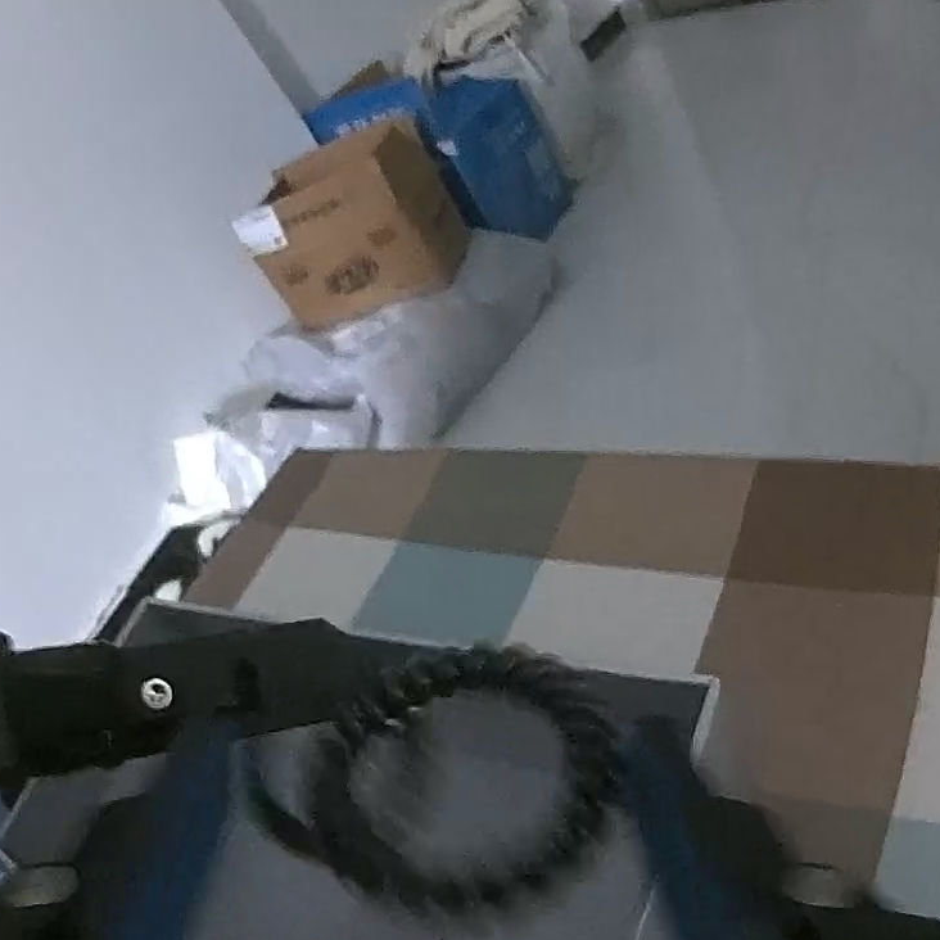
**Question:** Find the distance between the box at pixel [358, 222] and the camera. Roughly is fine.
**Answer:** 102 cm.

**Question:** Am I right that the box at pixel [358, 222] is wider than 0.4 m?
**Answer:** No.

